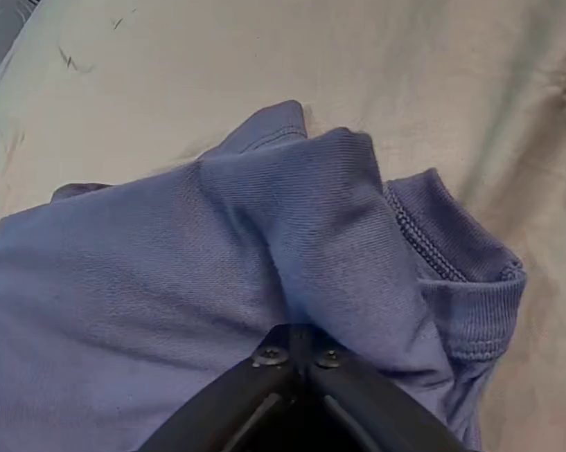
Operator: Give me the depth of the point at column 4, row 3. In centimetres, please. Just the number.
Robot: 202.1
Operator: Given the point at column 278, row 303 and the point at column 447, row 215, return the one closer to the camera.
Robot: point at column 447, row 215
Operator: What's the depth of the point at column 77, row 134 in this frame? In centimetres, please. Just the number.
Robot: 27.5
